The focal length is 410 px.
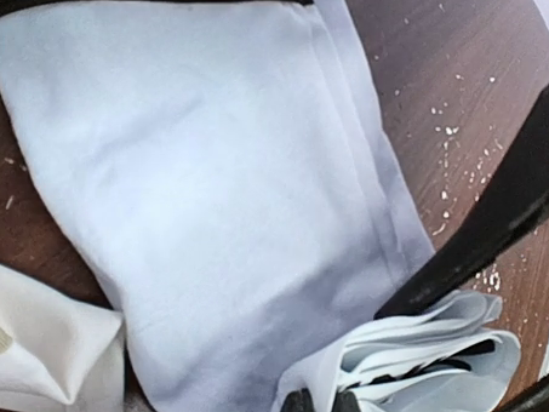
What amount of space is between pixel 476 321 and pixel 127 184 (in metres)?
0.11

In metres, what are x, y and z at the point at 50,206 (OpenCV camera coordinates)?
(-0.053, 0.000, 0.087)

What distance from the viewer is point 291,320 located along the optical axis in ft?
0.37

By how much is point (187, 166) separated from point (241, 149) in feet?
0.06

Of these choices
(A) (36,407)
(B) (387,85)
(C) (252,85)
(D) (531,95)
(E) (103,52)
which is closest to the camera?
(A) (36,407)

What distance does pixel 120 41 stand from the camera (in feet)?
0.33

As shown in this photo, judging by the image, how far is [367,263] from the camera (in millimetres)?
135

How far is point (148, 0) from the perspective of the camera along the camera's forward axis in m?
0.11

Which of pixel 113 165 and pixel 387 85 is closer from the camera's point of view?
pixel 113 165

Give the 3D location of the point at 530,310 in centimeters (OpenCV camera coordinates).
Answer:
(17.0, 7.2, 23.0)

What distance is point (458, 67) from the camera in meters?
0.23

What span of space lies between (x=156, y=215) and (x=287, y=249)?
0.04 metres

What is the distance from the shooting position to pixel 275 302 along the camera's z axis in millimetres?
112

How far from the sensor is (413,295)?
113 mm

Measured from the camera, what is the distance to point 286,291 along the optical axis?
0.377 feet

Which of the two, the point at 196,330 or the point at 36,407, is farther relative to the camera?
the point at 196,330

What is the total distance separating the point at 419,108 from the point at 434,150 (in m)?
0.02

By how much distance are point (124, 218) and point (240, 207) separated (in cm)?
3.3

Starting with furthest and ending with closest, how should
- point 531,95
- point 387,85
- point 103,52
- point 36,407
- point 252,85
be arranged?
point 531,95, point 387,85, point 252,85, point 103,52, point 36,407

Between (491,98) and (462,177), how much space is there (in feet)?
0.31

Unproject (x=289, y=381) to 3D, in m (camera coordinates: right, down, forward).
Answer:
(0.003, 0.044, 0.097)

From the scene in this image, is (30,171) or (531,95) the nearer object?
(30,171)

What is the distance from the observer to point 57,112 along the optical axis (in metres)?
0.09
